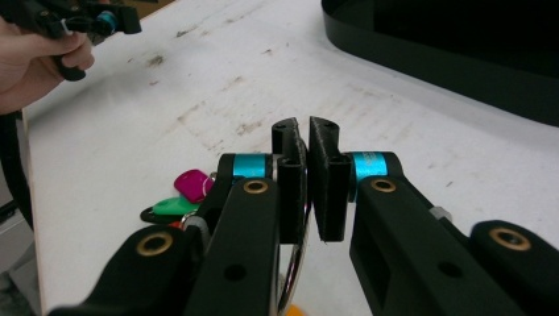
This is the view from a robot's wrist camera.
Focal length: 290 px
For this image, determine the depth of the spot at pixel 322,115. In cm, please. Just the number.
22
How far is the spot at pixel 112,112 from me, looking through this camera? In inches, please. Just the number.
12
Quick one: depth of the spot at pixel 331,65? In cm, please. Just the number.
26
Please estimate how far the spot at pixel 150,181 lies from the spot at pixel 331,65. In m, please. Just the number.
0.18
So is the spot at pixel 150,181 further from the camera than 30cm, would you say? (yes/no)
No.
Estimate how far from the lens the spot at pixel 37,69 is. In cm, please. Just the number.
31
